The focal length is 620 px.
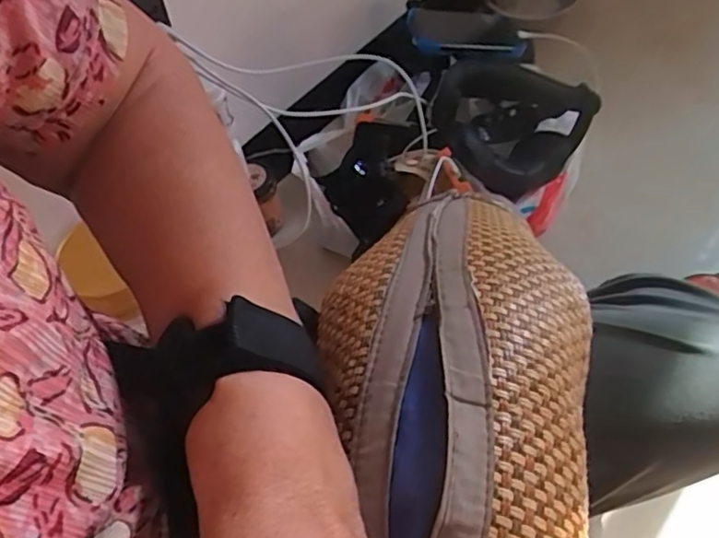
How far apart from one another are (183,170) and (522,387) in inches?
6.13

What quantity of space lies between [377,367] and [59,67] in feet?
0.528

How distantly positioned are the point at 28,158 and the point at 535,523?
0.751ft

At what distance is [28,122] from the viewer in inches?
8.49

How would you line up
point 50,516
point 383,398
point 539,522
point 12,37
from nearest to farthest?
point 50,516
point 12,37
point 539,522
point 383,398

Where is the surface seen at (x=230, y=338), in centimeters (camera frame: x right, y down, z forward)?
(-4.2, 2.3, 20.4)

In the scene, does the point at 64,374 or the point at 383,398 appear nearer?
the point at 64,374

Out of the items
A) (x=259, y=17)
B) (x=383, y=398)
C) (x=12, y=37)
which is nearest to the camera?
(x=12, y=37)

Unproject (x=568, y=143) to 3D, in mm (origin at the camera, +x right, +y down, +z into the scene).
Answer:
(260, -156, 768)

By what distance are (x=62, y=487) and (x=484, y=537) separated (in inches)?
5.24

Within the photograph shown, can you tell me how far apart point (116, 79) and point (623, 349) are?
0.250 meters

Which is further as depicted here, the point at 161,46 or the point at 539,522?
the point at 161,46

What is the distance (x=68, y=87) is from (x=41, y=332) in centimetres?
9.4

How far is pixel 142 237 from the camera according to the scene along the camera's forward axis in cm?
23.9

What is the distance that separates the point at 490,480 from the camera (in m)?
0.217

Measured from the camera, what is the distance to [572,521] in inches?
8.88

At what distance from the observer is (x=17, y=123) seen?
0.214 m

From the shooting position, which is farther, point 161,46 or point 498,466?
point 161,46

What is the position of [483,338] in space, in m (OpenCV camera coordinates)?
(0.051, 0.028, 0.252)

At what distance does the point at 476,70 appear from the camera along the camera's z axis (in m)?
0.786

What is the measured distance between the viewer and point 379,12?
0.916 m

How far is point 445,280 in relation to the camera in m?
0.280

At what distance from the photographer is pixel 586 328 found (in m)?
0.282
